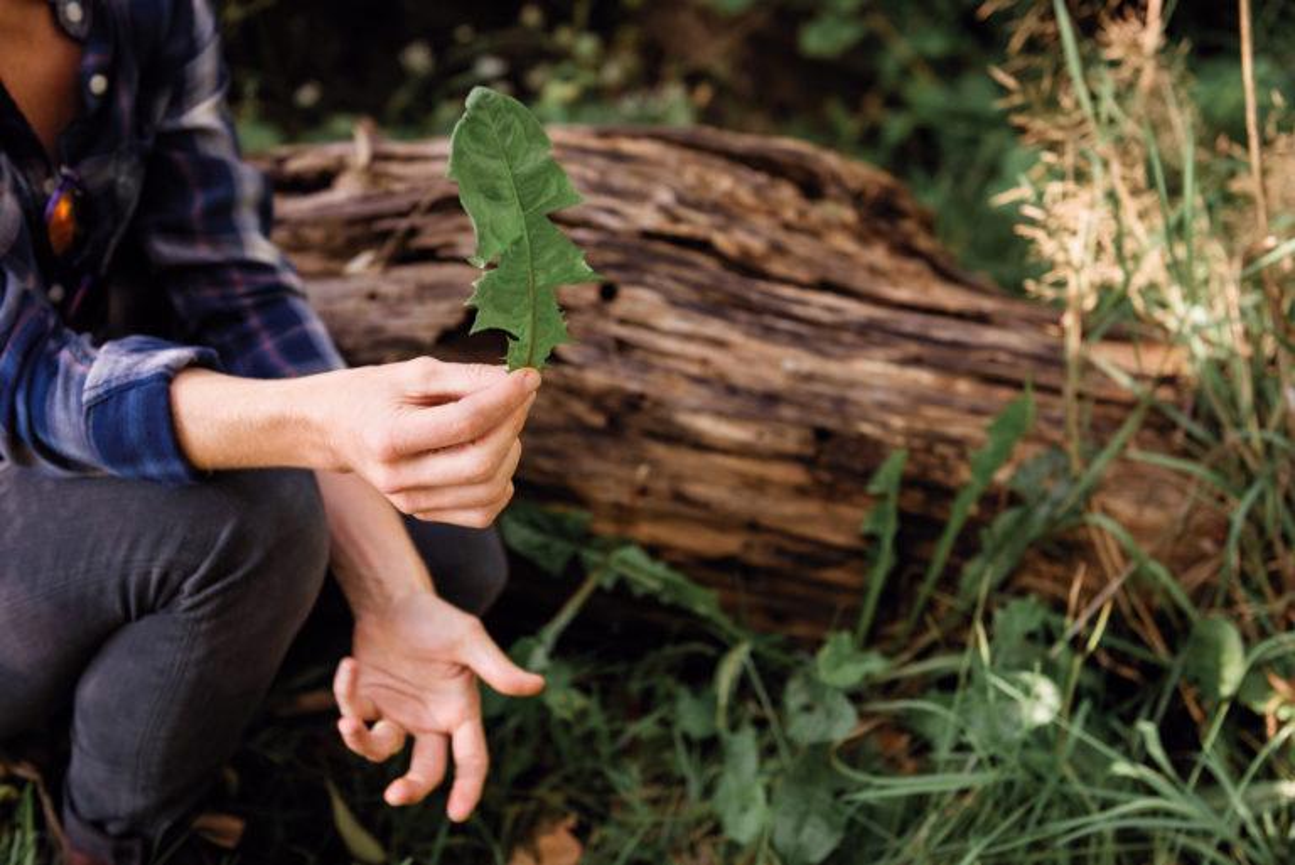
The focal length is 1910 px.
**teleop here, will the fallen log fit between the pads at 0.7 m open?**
Yes.

